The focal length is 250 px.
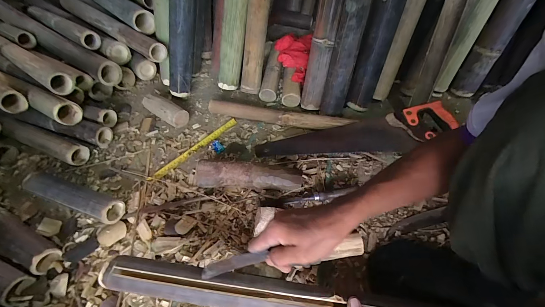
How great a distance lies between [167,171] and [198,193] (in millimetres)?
127

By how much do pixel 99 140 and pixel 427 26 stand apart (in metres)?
0.95

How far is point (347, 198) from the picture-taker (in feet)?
1.17

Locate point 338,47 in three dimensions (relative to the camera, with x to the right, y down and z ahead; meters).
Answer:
(0.167, -0.267, 0.639)

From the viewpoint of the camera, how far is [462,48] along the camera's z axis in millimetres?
690

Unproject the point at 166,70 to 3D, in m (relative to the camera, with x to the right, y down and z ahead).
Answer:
(-0.344, -0.270, 0.819)

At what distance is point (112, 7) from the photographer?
2.862 ft

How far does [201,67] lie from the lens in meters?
0.92

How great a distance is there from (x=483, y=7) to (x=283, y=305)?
81.4 centimetres

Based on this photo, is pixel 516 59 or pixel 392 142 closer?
pixel 392 142

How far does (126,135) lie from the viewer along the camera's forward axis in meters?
0.76

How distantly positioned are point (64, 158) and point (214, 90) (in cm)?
45.6

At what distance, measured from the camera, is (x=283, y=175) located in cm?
57.9

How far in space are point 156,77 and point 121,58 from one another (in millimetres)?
119

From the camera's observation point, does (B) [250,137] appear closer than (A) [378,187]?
No

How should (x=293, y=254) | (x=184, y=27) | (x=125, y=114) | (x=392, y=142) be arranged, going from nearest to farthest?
(x=293, y=254)
(x=392, y=142)
(x=184, y=27)
(x=125, y=114)

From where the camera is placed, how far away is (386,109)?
78.3 cm

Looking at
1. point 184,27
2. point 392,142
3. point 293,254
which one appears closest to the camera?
point 293,254

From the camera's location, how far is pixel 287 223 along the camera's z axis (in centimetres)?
33.1

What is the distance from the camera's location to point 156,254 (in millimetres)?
530

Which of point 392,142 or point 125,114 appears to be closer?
point 392,142

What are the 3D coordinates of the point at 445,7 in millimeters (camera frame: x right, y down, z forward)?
(409, -346, 599)

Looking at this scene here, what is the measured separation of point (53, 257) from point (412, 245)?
743 millimetres
